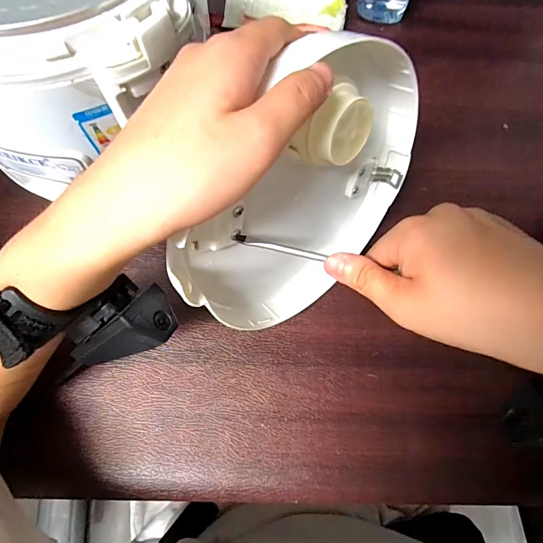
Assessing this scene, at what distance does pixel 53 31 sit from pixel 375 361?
0.32 m

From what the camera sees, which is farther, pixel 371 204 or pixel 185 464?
pixel 371 204

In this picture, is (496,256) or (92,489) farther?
(92,489)

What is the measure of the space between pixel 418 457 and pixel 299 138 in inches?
10.57

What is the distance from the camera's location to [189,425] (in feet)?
1.01

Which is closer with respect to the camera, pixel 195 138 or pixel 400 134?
pixel 195 138

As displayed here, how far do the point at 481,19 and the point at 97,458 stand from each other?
67.6cm

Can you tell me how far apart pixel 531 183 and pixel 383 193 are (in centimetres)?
19.3

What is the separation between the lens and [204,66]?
0.15m

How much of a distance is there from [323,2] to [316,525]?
588 mm

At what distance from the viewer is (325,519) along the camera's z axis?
403mm

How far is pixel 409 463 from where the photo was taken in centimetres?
30.5

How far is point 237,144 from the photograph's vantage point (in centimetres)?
14.4

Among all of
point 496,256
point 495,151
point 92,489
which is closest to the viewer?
point 496,256

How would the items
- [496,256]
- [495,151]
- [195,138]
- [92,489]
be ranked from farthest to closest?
[495,151] > [92,489] > [496,256] > [195,138]

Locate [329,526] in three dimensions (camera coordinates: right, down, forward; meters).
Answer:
(0.060, 0.265, 0.385)

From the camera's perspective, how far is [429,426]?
312mm

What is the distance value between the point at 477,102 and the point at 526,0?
8.41 inches

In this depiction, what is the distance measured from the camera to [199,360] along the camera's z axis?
325 mm

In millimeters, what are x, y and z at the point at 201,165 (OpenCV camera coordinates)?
(-27, -41, 144)

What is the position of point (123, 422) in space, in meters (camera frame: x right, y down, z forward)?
(-0.123, 0.125, 0.307)

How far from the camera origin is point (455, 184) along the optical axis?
15.76 inches

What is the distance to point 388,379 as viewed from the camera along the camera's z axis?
1.075 feet
